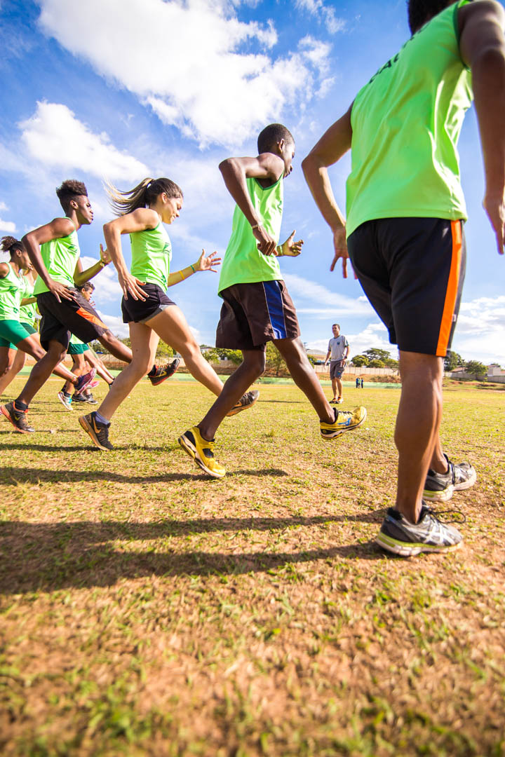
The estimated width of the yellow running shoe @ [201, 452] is 0.12 metres.
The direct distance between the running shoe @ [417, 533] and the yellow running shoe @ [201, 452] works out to 0.97 metres.
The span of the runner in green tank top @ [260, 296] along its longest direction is 1.68 metres.
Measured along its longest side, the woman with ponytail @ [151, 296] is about 1.50 metres.
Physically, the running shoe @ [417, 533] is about 0.26 metres in length.
